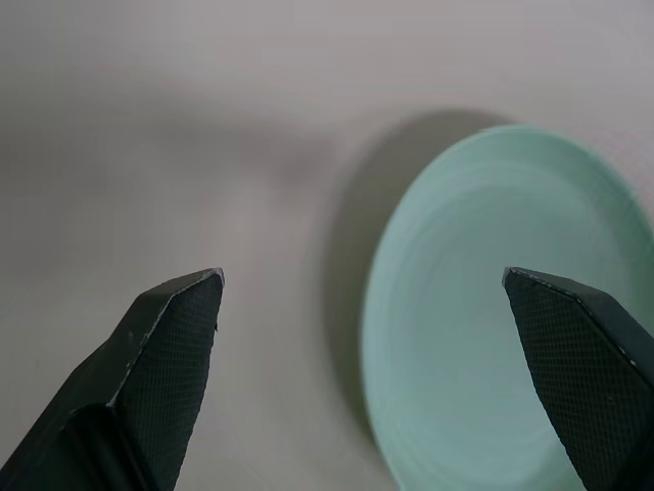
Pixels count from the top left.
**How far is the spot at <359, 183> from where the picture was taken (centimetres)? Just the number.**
16.6

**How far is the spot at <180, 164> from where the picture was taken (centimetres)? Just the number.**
14.0

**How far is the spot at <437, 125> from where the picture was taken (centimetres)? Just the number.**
18.6

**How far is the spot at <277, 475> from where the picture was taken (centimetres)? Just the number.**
13.9

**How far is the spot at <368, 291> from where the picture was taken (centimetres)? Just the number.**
15.7

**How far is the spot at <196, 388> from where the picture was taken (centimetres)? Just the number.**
8.4

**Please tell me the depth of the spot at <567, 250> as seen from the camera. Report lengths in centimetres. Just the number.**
21.1

